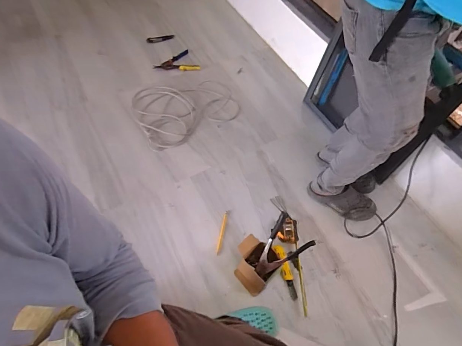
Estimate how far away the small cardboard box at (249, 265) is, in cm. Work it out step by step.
Opposite edges: (272, 249), (242, 285)
Real size ≈ 16.2 cm
Size in pixels = √((272 − 242)² + (285 − 249)²) = 47 px
Focal length ≈ 300 px
Depth = focal length × real size / size in pixels = 300 × 16.2 / 47 = 103.4 cm
